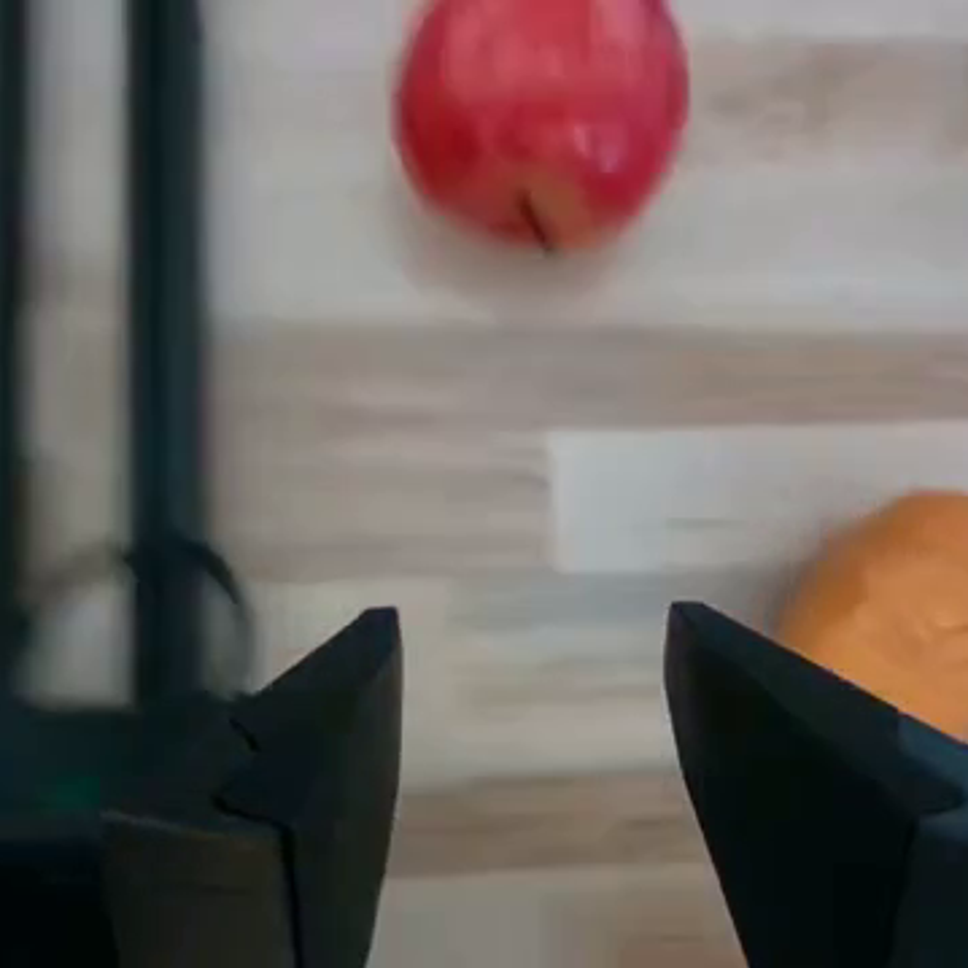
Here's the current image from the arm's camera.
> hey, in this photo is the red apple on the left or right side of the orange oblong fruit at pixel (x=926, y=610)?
left
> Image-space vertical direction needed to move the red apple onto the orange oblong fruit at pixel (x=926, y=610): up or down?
down
